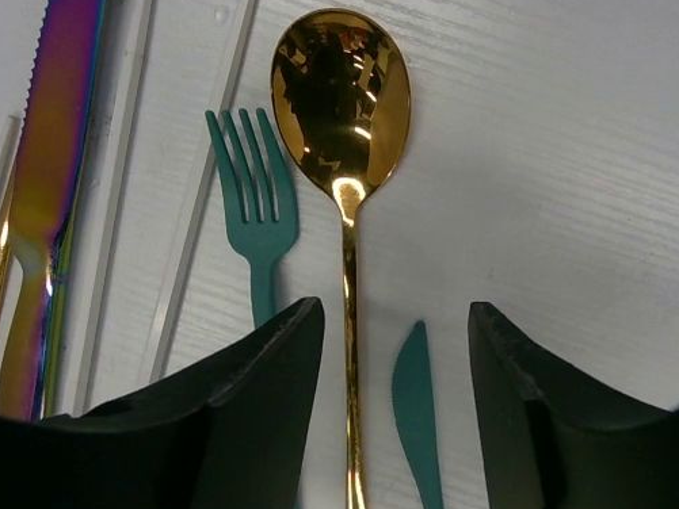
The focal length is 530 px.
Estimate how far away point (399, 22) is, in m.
0.153
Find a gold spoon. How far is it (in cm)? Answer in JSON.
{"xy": [340, 73], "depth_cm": 14.5}
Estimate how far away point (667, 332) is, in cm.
17.5
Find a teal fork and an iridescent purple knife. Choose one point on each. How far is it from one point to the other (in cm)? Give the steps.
Teal fork: pixel (262, 218), depth ≈ 16.7 cm
Iridescent purple knife: pixel (63, 76), depth ≈ 15.2 cm
Offset in the image plane ≈ 6.7 cm
Depth offset = 16.7 - 15.2 = 1.5 cm
Total distance = √(offset in the image plane² + depth offset²) = √(6.7² + 1.5²) = 6.9 cm
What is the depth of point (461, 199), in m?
0.166
